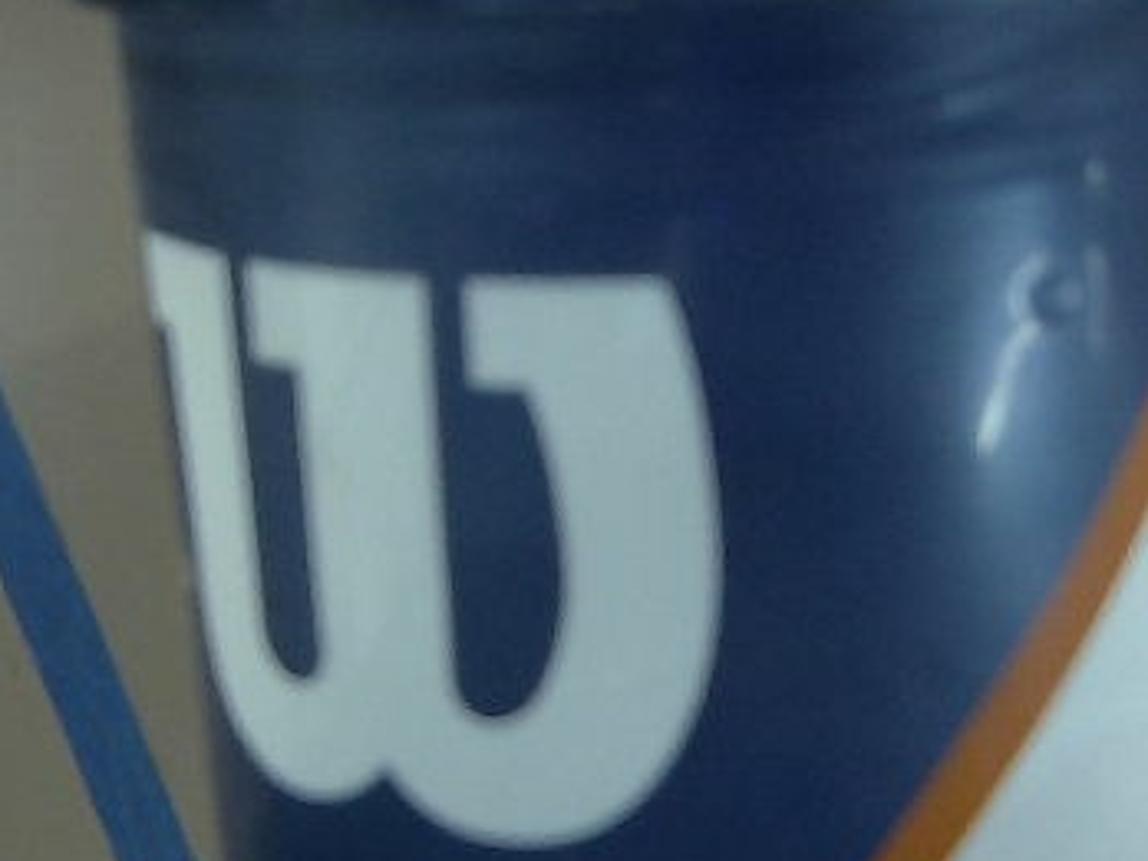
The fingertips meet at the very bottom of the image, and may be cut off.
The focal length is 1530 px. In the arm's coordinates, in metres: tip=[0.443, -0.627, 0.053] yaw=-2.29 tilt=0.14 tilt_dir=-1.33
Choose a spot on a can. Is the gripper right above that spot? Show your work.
Can: at (707, 159)
Where the gripper would land: (629, 678)
Gap right in the picture: about -0.009 m (as if seen from straight overhead; perspective puts the point's pixel right of the landing spot)
Gap up in the picture: about 0.064 m
Picture right, in the arm's axes = (cos(yaw), sin(yaw)) = (cos(-2.29), sin(-2.29)) = (-0.659, -0.752)
Picture up, in the arm's axes = (-sin(yaw), cos(yaw)) = (0.752, -0.659)
Move = gap right * picture right + gap up * picture up = -0.009 * (-0.659, -0.752) + 0.064 * (0.752, -0.659) = (0.054, -0.035) m
Target = tip + move = (0.443, -0.627) + (0.054, -0.035) = (0.497, -0.662) m
Length of the move = sqrt(0.054^2 + (-0.035)^2) = 0.064 m
Lined up (within 0.02 m)? 0.064 >= 0.02, so no
